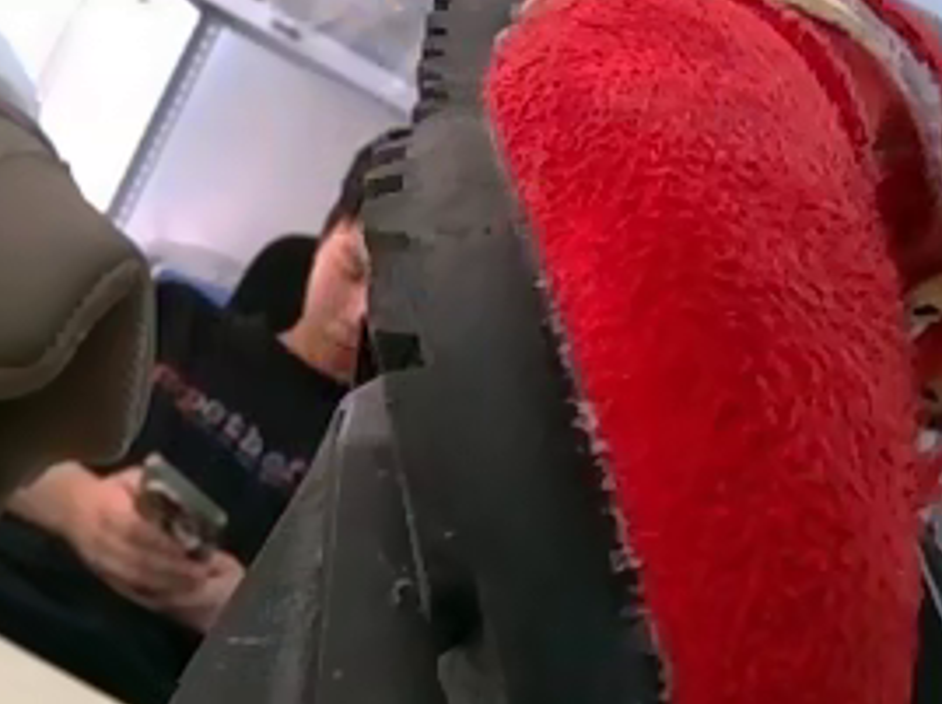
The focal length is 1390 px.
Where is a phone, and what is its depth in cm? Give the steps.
Pixel: (173, 502)
Endpoints: (141, 476), (215, 540)
Apparent size = √((215 - 141)² + (540 - 476)²) = 98 px
Real size ≈ 7.3 cm
Depth = focal length · real size / apparent size = 1390 · 7.3 / 98 = 103.5 cm
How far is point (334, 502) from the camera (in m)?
0.073
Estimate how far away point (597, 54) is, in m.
0.076
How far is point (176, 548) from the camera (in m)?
1.058
